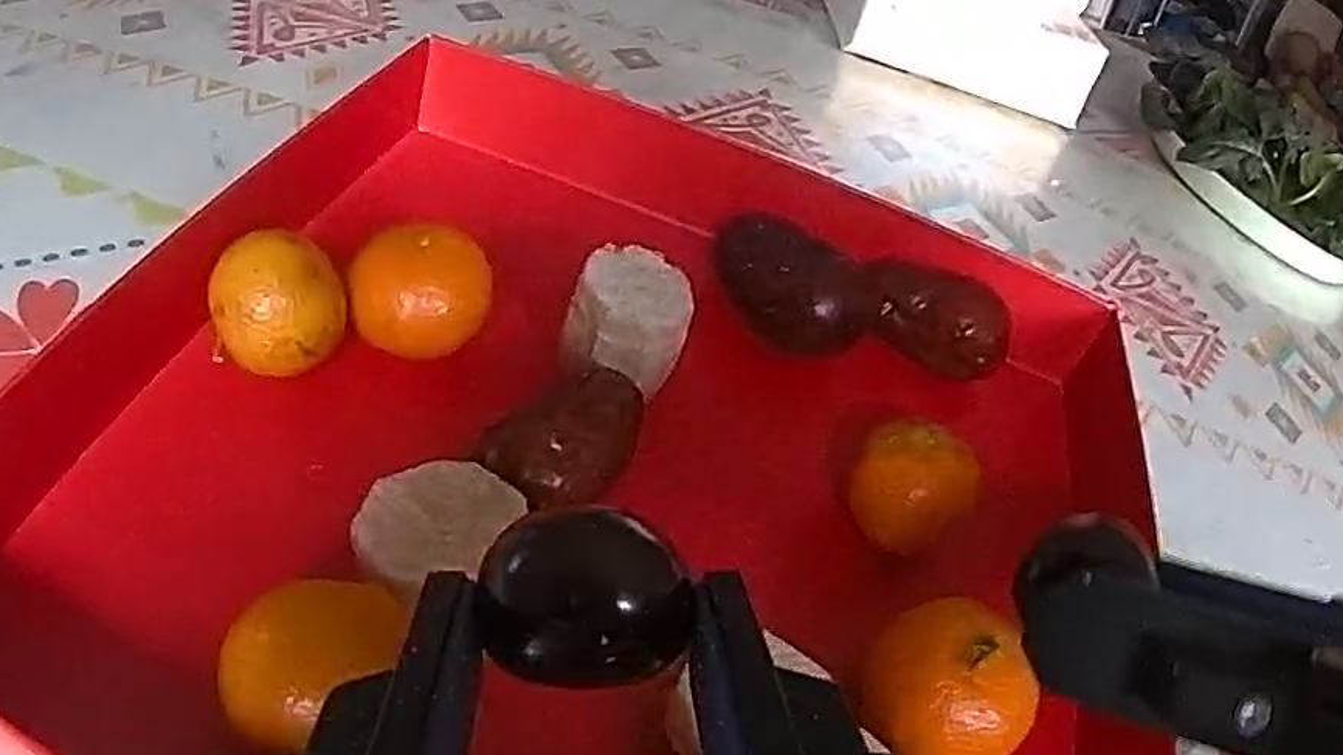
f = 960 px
Q: The gripper's maximum opening is 2 inches. Is the dark round fruit at (588, 597) narrow enough to go between the fingers?
A: Yes.
Q: For the tangerines to end up at the dark round fruit at (588, 597), does it shift right or left?
A: Left.
Q: Is the red tray at (158, 444) on the right-hand or left-hand side of the tangerines in this picture?
A: Left.
Q: If the gripper picked up the red tray at (158, 444), would it bring it closer to the camera or farther from the camera to place it at the dark round fruit at (588, 597)?
A: Closer.
Q: Regarding the picture, is the red tray at (158, 444) down or up from the tangerines?
A: Up.
